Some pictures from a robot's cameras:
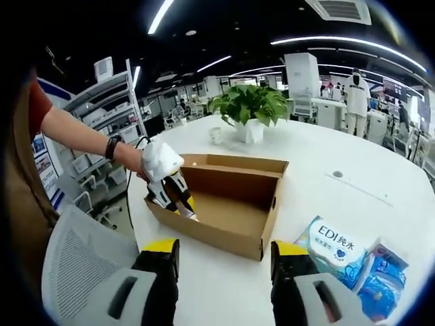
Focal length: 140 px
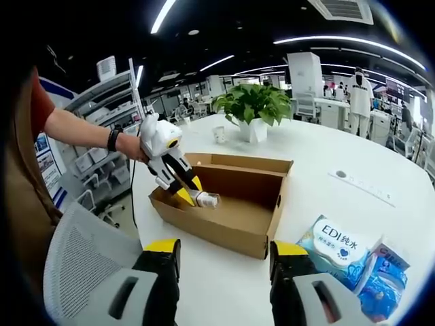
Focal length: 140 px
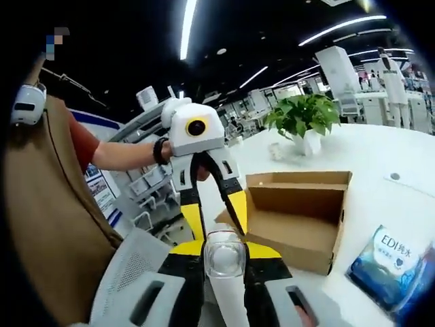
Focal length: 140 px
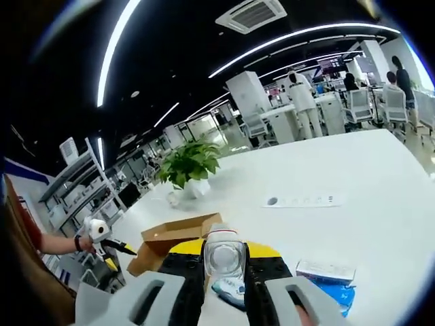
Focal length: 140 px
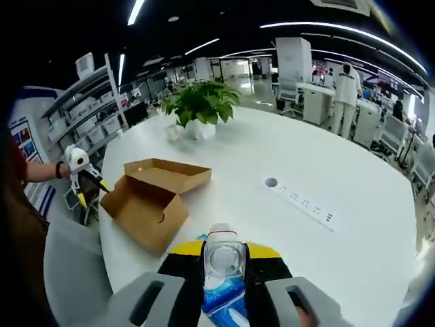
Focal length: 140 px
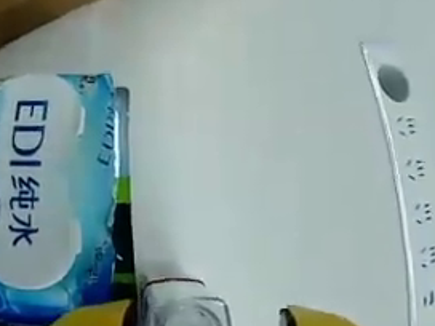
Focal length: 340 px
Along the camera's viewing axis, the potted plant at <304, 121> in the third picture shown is 20.3 inches out.
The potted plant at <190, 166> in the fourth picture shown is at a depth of 28.5 inches.
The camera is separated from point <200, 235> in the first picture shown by 10.6 inches.
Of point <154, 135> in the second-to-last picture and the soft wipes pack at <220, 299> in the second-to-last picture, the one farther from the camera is point <154, 135> in the second-to-last picture.
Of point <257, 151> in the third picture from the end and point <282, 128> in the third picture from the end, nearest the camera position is point <257, 151> in the third picture from the end.
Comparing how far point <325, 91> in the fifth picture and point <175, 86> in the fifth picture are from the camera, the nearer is point <325, 91> in the fifth picture.
